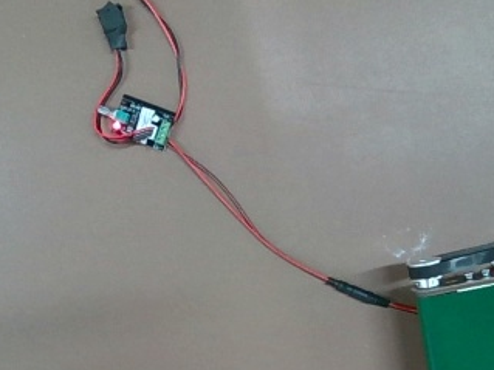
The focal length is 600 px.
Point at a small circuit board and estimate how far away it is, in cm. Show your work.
Location: (143, 119)
Edges: (115, 113), (169, 132)
Span in pixels = √((169 − 115)² + (132 − 113)²) = 57 px
Actual span ≈ 5.0 cm
Depth = focal length × actual span ÷ span in pixels = 600 × 5.0 ÷ 57 = 52.6 cm
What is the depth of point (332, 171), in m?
0.535
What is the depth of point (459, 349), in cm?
48.6
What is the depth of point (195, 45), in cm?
52.3
